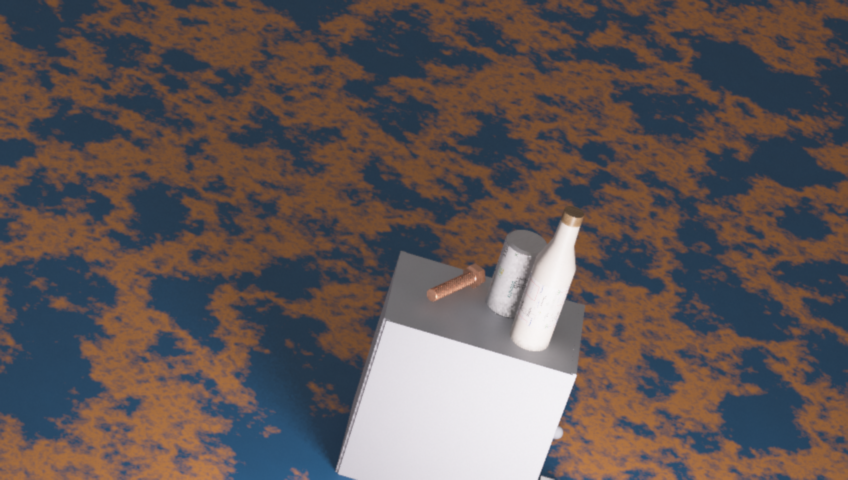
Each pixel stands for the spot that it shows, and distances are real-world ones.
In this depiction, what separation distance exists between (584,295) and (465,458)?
71.1cm

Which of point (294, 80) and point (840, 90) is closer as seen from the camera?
point (294, 80)

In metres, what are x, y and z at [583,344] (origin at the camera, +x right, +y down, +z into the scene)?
(0.272, 0.178, 4.253)

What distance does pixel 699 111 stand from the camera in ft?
16.59

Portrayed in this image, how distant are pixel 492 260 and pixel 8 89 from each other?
36.00 inches

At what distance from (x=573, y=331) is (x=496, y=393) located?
0.525ft

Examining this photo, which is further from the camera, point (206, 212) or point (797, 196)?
point (797, 196)

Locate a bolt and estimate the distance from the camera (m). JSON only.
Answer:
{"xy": [458, 283], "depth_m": 3.722}

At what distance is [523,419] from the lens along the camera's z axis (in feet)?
12.12

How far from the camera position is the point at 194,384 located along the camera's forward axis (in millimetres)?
3878

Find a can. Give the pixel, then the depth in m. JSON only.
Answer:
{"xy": [513, 272], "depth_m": 3.673}

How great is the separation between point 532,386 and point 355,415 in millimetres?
276

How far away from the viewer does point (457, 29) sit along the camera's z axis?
16.638ft

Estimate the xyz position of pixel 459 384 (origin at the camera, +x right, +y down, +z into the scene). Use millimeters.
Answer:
(52, 213, 3676)

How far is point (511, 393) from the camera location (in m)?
3.67

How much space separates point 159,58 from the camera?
15.304 feet

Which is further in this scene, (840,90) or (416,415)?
(840,90)

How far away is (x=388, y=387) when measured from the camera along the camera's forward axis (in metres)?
3.69

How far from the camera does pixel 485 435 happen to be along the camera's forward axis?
371.8 centimetres
